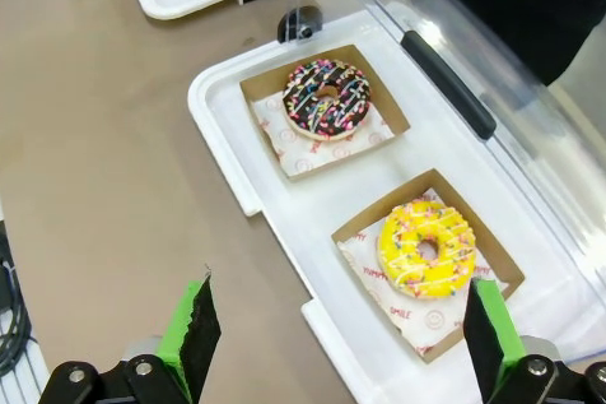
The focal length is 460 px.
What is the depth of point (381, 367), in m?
0.383
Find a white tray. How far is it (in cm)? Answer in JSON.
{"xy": [416, 402], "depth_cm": 37.0}
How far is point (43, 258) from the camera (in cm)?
41.0
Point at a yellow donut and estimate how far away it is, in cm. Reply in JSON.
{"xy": [420, 222], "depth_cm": 41.8}
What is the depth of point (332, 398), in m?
0.374
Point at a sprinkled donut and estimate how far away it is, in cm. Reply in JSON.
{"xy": [326, 94], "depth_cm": 47.9}
